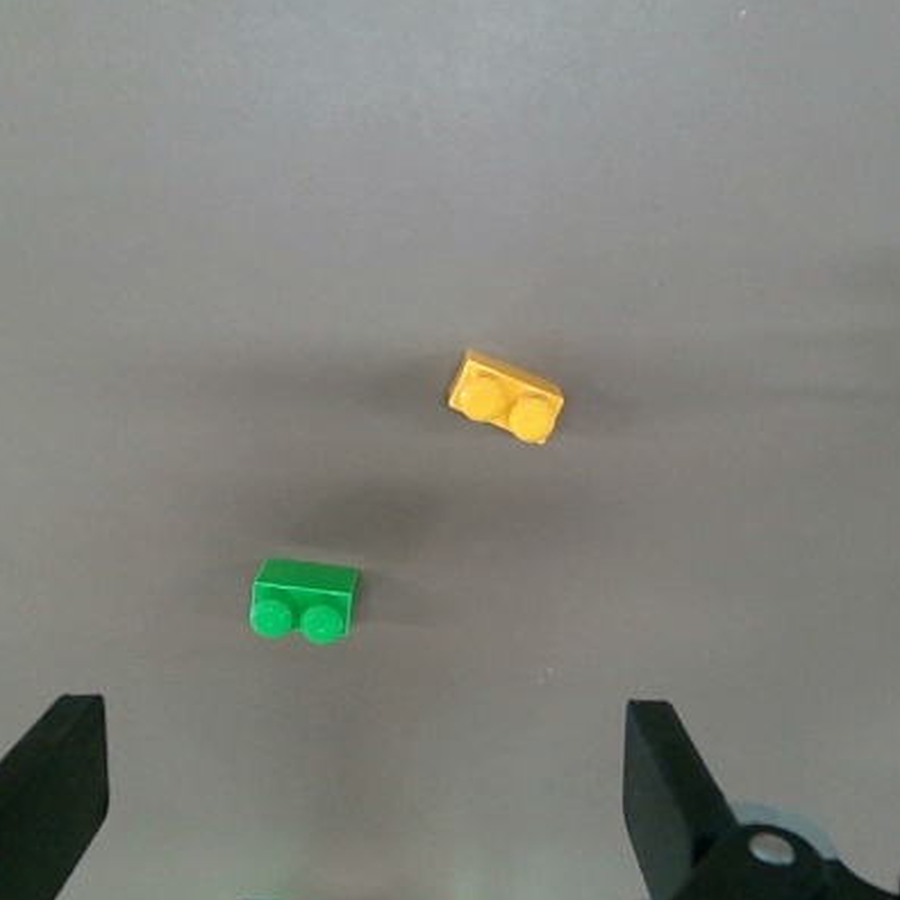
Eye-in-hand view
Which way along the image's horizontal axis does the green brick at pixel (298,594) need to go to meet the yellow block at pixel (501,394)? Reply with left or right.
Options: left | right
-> right
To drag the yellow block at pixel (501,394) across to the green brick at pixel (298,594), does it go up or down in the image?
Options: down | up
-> down
